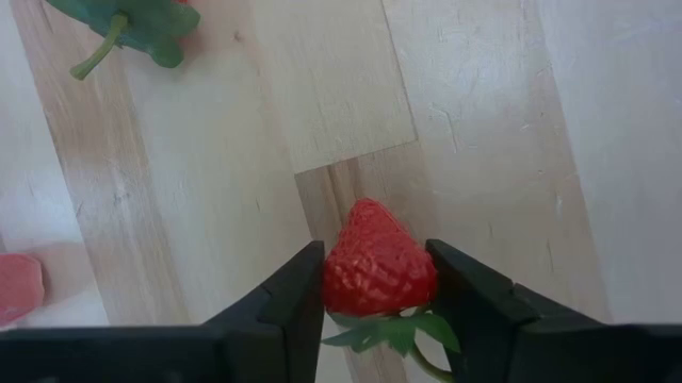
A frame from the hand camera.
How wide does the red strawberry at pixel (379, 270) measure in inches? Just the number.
1.1
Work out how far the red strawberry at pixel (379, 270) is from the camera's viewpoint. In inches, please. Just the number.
3.4
